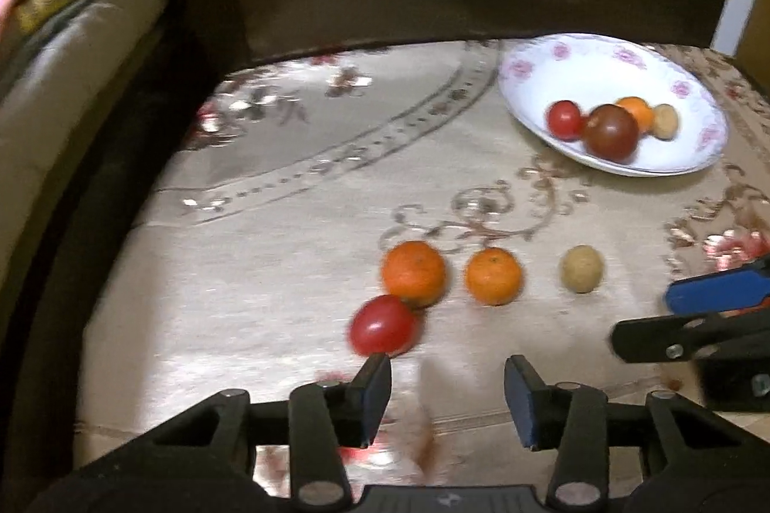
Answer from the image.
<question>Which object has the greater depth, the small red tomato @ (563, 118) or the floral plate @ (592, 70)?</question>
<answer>the floral plate</answer>
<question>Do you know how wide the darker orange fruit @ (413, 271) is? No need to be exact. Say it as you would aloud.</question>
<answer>thirty-five millimetres</answer>
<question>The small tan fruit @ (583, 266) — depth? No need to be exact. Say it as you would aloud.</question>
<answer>two hundred twenty-eight millimetres</answer>
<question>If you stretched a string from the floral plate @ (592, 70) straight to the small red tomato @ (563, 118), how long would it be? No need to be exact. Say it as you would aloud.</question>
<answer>one hundred six millimetres</answer>
